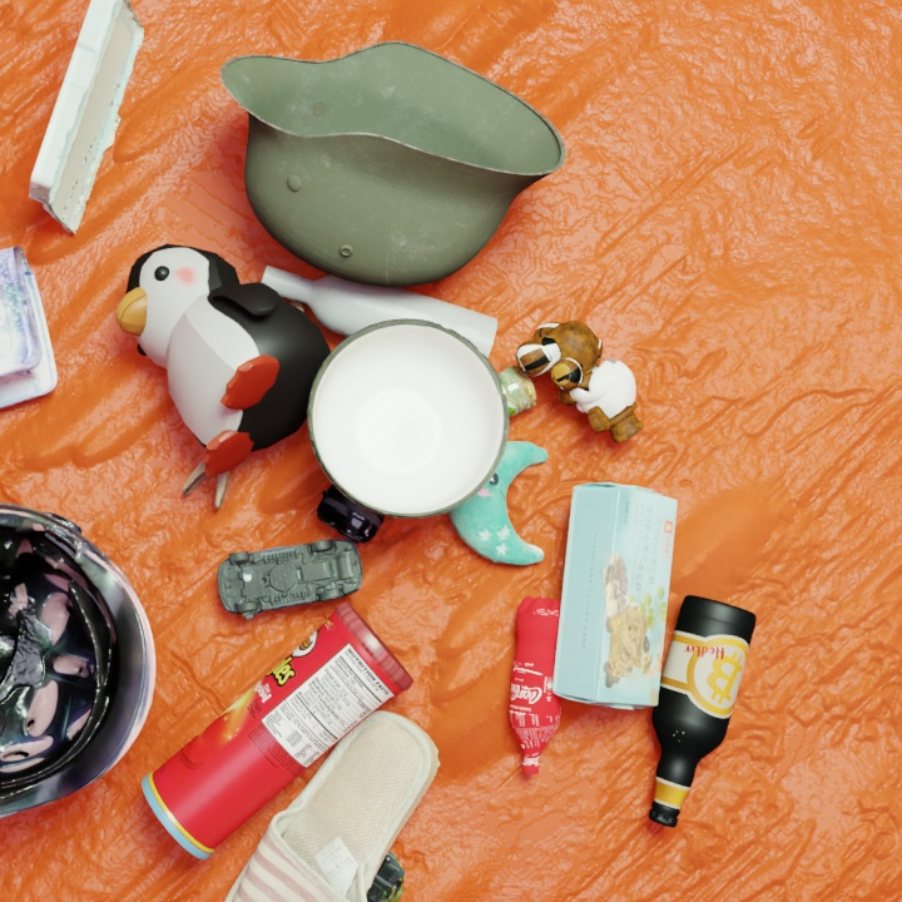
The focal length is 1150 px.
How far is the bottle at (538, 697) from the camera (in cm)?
93.5
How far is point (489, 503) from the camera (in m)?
0.94
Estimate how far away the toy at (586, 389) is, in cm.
94.7
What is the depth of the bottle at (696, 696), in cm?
92.4
